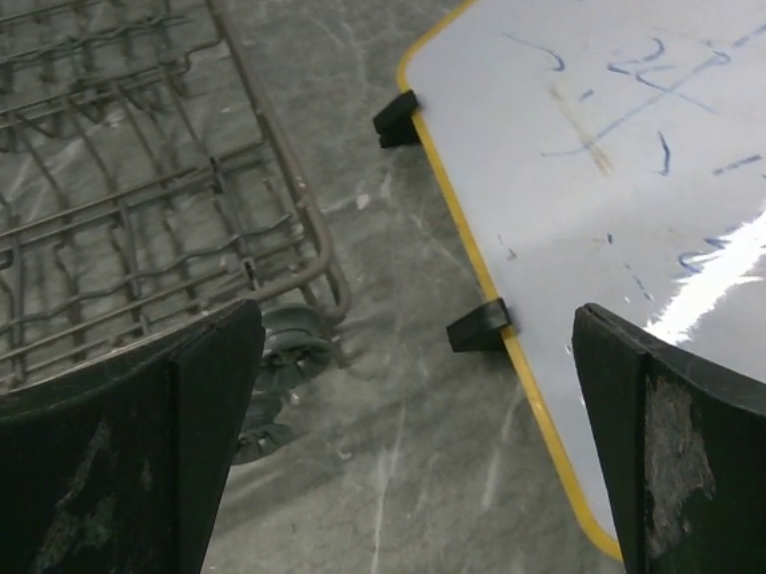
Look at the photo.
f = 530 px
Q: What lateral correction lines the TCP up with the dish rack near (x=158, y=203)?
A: left 17 centimetres
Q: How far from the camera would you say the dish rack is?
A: 32 centimetres
